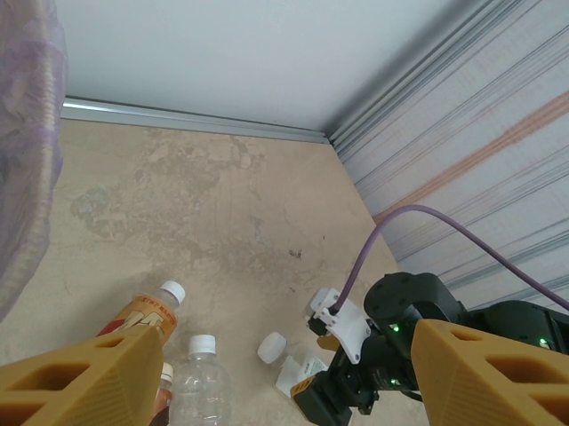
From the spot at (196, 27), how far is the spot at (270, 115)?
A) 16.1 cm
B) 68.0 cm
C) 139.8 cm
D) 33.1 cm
D
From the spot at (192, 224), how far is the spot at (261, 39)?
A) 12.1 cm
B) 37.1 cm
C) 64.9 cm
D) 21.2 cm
B
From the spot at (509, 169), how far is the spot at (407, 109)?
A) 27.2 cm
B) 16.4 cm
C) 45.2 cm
A
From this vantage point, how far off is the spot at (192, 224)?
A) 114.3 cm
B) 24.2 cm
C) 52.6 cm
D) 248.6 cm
C
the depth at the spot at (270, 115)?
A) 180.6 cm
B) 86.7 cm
B
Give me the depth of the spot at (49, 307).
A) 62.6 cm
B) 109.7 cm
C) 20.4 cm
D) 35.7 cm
D
